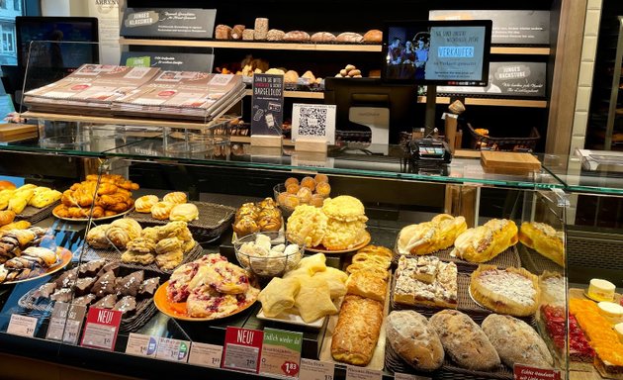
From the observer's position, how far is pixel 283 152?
6.21 ft

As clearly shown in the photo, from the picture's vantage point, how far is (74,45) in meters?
2.24

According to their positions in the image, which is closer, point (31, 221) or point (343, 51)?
point (31, 221)

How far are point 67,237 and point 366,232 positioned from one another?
1.17 metres

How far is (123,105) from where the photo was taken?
192cm

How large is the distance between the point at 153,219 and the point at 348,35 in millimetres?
3229

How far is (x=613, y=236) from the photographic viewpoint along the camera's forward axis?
1.93m

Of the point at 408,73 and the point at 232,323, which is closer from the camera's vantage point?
the point at 232,323

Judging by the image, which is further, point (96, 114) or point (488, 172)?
point (96, 114)

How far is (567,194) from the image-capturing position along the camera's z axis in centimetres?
143

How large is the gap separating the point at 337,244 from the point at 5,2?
5.81m

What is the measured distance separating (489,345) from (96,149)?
1.39 m

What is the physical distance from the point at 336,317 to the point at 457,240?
1.81 feet

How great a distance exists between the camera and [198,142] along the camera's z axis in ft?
6.59

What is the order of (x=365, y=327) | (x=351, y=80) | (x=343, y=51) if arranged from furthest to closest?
(x=343, y=51) → (x=351, y=80) → (x=365, y=327)

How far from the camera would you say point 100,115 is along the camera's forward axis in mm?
1947

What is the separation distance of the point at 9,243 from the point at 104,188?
0.39m

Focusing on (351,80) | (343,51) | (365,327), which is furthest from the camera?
(343,51)

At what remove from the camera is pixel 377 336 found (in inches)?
57.0

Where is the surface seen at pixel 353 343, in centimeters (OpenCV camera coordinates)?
(11, 41, 138)

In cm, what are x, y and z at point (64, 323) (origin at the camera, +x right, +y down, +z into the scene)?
(-73, 39, 154)

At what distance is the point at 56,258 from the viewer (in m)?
1.90

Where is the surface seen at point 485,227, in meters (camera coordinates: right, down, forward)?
(0.61, 0.13, 1.82)
